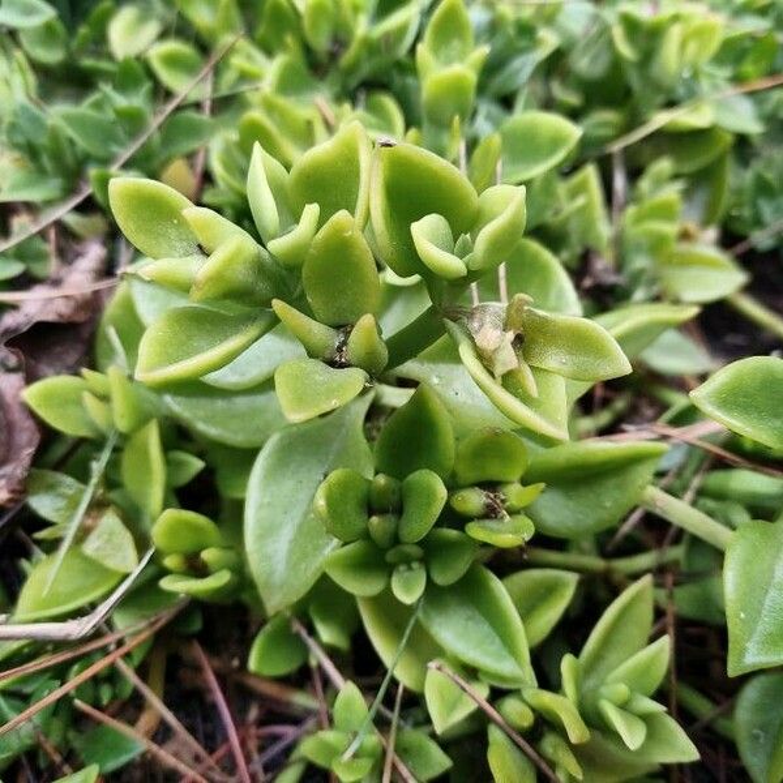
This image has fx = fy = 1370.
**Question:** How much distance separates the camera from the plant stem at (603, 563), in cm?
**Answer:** about 19.7 centimetres

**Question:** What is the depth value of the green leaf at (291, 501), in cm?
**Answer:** about 18.0 centimetres

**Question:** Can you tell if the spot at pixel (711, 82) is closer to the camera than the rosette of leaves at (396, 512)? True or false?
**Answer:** false

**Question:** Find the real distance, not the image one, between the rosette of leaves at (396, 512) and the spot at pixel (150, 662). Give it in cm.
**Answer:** about 4.5 centimetres

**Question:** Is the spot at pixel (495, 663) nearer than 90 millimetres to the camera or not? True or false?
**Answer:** false

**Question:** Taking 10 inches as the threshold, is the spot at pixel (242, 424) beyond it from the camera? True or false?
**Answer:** false

